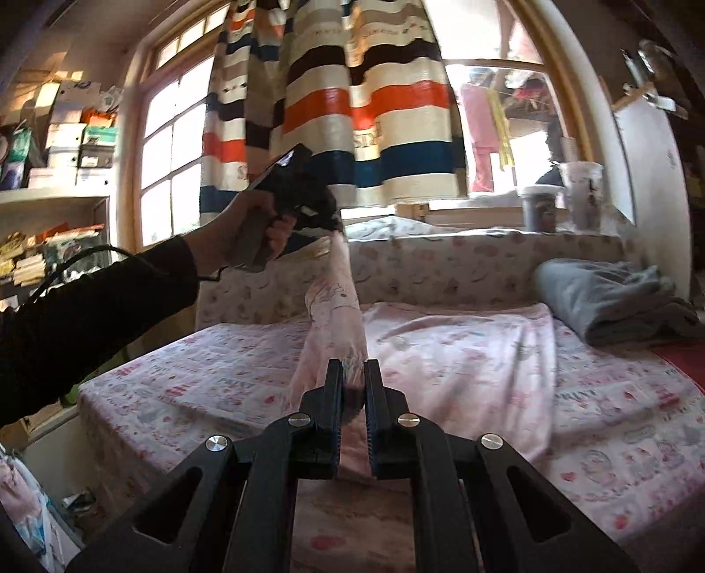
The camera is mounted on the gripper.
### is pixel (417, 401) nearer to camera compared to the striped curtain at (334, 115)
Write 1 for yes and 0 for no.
1

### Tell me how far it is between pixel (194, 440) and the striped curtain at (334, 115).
0.53 m.

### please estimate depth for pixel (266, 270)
0.65 m.

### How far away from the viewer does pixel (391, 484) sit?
0.14 m.

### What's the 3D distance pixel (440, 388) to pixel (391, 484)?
0.11 m.

